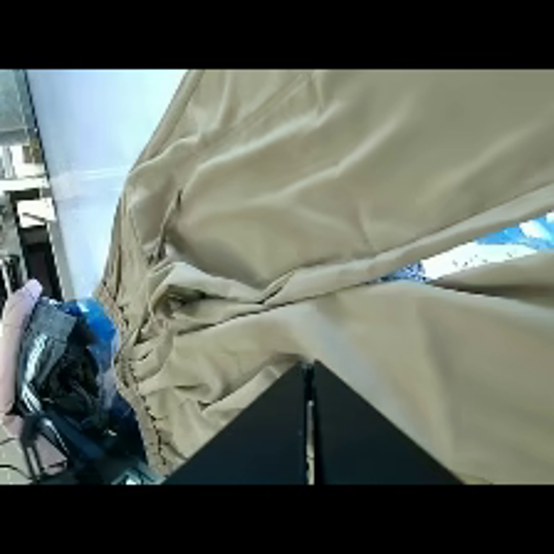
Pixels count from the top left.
For this image, determine the depth of the spot at pixel (288, 142). Answer in centimetres. Leave out the unit. Answer: 47.4
For this image, determine the depth of the spot at pixel (325, 315). Answer in centimetres. Leave out the unit. Answer: 47.3
For this image, determine the depth of the spot at pixel (352, 186). Answer in centimetres. Leave out the unit. Answer: 42.5
For this image, determine the depth of the spot at pixel (127, 379). Answer in centimetres. Leave out the unit. Answer: 87.8
For this image, determine the depth of the spot at pixel (478, 169). Answer in centimetres. Leave out the unit. Answer: 34.0
For this image, determine the depth of the spot at pixel (513, 144). Answer in centimetres. Leave out the unit. Answer: 32.0
I'd like the distance from the camera to the spot at pixel (213, 179). Answer in centimetres. Leave out the unit. Answer: 57.3
Estimate the distance that separates the spot at pixel (352, 186) and the spot at pixel (513, 144). Answer in centimetres. Leave out the unit. Answer: 12.6
